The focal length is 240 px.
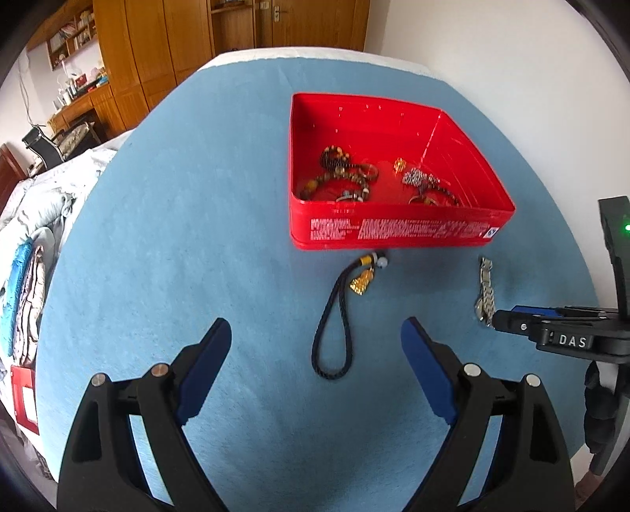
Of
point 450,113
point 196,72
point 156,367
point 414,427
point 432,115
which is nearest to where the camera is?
point 156,367

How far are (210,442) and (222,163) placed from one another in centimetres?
31.6

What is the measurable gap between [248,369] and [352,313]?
98mm

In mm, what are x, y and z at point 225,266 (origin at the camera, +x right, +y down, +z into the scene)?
(-84, 6, 217)

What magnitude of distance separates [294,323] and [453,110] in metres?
0.659

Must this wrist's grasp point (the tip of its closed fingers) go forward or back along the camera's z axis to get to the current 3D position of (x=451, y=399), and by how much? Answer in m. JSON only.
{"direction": "back", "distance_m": 0.072}

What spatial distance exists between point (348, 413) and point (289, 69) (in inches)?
29.32

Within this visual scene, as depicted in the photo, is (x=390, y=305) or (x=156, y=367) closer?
(x=156, y=367)

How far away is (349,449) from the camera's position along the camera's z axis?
5.67 inches

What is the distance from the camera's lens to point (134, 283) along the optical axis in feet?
0.659

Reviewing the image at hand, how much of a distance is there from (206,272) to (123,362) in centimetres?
12.8

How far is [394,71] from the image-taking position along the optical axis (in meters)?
0.610

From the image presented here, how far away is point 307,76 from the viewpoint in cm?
48.2

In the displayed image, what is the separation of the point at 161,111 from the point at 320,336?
58.0 centimetres

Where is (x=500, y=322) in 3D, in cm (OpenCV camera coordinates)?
(14.9, 5.0, 14.7)

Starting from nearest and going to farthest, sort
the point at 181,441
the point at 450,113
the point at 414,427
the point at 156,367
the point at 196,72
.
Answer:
1. the point at 181,441
2. the point at 156,367
3. the point at 414,427
4. the point at 450,113
5. the point at 196,72

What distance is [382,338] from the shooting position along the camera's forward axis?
0.191 m

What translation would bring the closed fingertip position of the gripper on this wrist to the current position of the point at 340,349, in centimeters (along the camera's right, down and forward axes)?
(2.0, 3.8, 5.5)

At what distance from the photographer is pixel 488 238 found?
9.10 inches

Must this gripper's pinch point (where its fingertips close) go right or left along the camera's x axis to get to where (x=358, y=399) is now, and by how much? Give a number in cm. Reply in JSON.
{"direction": "right", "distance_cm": 3.4}

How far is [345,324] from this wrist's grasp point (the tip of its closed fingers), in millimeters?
71

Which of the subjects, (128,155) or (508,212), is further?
(128,155)

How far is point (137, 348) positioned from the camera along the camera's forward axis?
0.558 ft

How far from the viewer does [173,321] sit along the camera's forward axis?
0.187 metres

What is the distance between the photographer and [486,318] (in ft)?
0.641

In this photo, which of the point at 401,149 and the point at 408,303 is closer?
the point at 408,303

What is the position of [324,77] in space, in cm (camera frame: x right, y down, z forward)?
(2.4, -45.9, 48.4)
